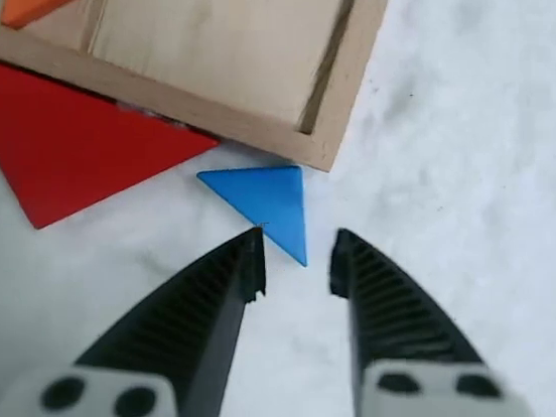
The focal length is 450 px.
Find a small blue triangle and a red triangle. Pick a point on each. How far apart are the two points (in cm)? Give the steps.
Small blue triangle: at (269, 201), depth ≈ 15.2 cm
Red triangle: at (60, 145), depth ≈ 14.5 cm
Offset across the image ≈ 6.9 cm
Depth offset = 15.2 - 14.5 = 0.7 cm
Straight-line distance = √(offset across the image² + depth offset²) = √(6.9² + 0.7²) = 6.9 cm
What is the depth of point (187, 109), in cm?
14.6
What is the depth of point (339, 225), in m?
0.157
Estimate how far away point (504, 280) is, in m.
0.163
